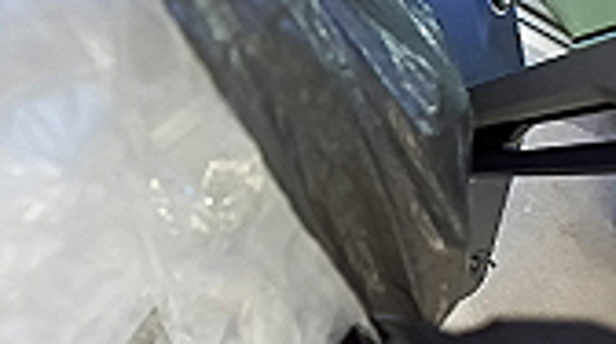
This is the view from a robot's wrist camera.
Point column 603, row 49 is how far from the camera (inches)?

7.0 in.

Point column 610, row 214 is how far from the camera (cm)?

116.2 cm.

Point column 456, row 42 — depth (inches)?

21.7 in.

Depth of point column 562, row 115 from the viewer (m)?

0.218 m.

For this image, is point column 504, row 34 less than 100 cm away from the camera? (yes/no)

Yes.

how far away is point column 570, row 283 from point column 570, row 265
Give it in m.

0.061 m.

